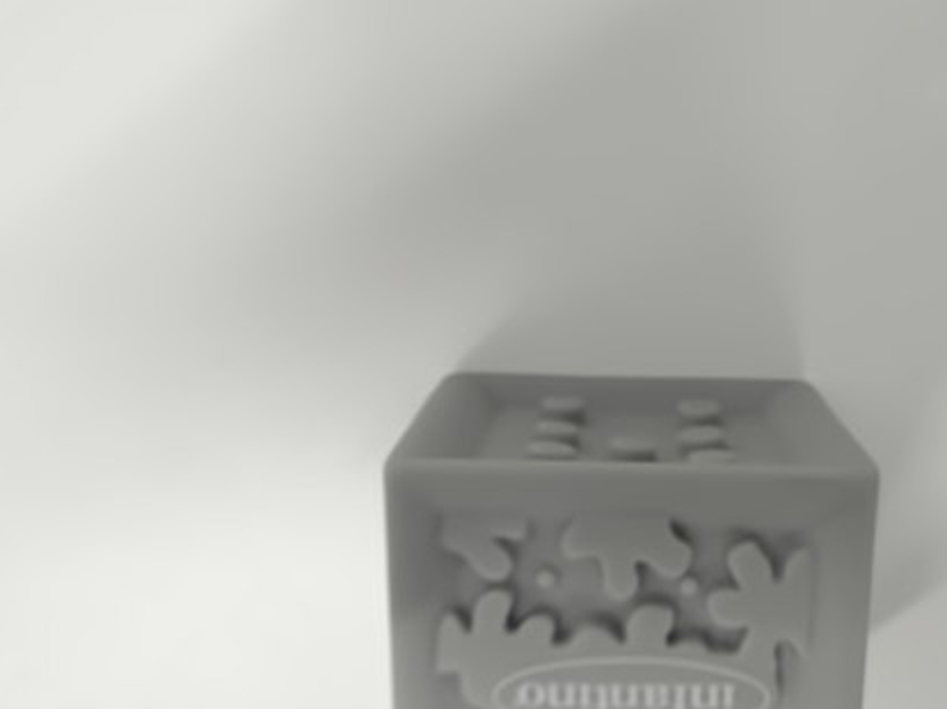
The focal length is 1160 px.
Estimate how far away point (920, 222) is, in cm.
16.9
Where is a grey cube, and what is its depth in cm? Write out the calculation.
Position in the image: (627, 556)
Edge pixels: (391, 625), (864, 636)
Apparent span = √((864 - 391)² + (636 - 625)²) = 473 px
Physical span ≈ 5.5 cm
Depth = focal length × physical span / apparent span = 1160 × 5.5 / 473 = 13.5 cm
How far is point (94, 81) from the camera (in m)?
0.164
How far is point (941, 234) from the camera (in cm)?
16.9
